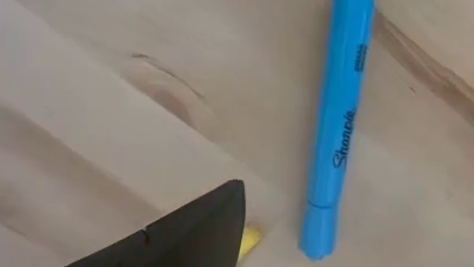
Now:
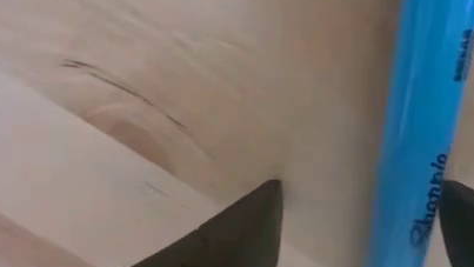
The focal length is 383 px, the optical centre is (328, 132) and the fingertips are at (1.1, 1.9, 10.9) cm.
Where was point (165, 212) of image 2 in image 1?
[188, 154]
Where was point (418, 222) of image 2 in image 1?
[337, 152]
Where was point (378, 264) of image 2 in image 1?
[313, 181]
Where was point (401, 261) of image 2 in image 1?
[328, 178]
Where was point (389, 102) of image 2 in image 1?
[322, 84]
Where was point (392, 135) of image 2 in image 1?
[323, 101]
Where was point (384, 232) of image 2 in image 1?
[317, 160]
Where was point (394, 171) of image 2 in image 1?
[324, 120]
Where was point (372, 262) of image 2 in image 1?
[310, 182]
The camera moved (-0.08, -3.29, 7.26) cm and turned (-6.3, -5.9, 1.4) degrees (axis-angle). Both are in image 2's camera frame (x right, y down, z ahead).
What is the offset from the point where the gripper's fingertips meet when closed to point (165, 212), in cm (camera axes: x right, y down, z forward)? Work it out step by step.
Match in image 1: (188, 154)
Lens distortion: small
Corrected for the turn = (188, 154) rotated by (6.3, 5.9, -1.4) degrees = (231, 115)
Parallax in y = 115 - 212 = -97 px
Pixels from centre = 115 - 132 = -17 px
Depth = (focal length * move down - pixels from centre * move ahead) / parallax = (383 * (-3.29) - (-17) * 7.26) / (-97) = (-1260.07 - (-123.42)) / (-97) = -1136.65 / (-97) = 11.7 cm
Right of the camera = (x - centre x) * depth / focal length = (165 - 328) * 11.7 / 383 = -5.0 cm
Down from the camera = (y - centre y) * depth / focal length = (212 - 132) * 11.7 / 383 = 2.4 cm
From the fingertips = (right, down, depth) - fingertips = (-5.0, 2.4, 11.7) - (1.1, 1.9, 10.9) = (-6.1, 0.5, 0.8) cm
Is that point where the fingertips would close? no
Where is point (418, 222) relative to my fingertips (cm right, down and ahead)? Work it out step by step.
Match in image 1: (337, 152)
Lens distortion: small
Corrected for the turn = (337, 152) rotated by (6.3, 5.9, -1.4) degrees = (377, 109)
Parallax in y = 109 - 222 = -113 px
Pixels from centre = 109 - 132 = -23 px
Depth = (focal length * move down - pixels from centre * move ahead) / parallax = (383 * (-3.29) - (-23) * 7.26) / (-113) = (-1260.07 - (-166.98)) / (-113) = -1093.09 / (-113) = 9.7 cm
Right of the camera = (x - centre x) * depth / focal length = (418 - 328) * 9.7 / 383 = 2.3 cm
Down from the camera = (y - centre y) * depth / focal length = (222 - 132) * 9.7 / 383 = 2.3 cm
From the fingertips = (right, down, depth) - fingertips = (2.3, 2.3, 9.7) - (1.1, 1.9, 10.9) = (1.2, 0.4, -1.2) cm
Is that point where the fingertips would close? yes
